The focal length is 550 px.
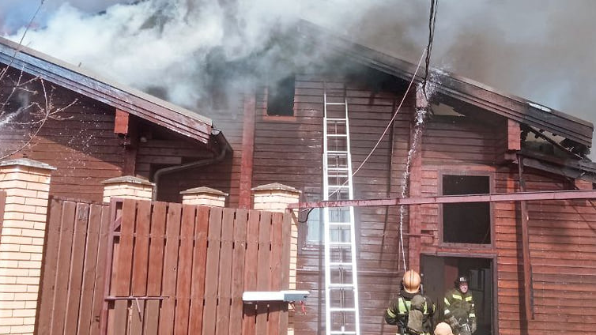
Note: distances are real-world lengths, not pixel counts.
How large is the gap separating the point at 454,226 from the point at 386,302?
3.20 m

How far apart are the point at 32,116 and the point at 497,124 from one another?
7863mm

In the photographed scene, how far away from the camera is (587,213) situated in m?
9.23

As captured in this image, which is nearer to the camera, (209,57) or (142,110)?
(142,110)

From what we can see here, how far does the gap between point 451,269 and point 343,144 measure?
2.92 m

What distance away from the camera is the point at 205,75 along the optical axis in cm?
1034

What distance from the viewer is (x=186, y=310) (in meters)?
5.22

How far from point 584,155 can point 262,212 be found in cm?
665

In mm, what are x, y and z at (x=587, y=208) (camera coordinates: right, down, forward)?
(4898, 687, 9254)

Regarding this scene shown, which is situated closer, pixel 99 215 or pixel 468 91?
pixel 99 215

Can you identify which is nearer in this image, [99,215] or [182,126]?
[99,215]

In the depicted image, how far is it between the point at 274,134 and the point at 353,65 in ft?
6.22

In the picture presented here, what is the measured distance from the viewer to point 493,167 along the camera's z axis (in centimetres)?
946

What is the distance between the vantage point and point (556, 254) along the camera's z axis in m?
9.12

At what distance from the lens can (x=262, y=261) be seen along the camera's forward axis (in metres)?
5.75

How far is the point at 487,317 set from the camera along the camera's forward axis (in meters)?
9.89

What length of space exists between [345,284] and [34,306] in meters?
5.20

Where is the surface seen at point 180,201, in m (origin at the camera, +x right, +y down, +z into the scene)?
(-2.03, 0.58, 9.59)

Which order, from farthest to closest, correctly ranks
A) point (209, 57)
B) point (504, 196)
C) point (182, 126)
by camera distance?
point (209, 57), point (182, 126), point (504, 196)

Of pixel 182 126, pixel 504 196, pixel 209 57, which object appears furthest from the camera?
pixel 209 57

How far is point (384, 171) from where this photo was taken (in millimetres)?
9608

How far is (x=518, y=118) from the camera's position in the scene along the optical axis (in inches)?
353

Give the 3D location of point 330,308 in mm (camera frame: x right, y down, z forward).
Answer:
(492, 2105, 8243)
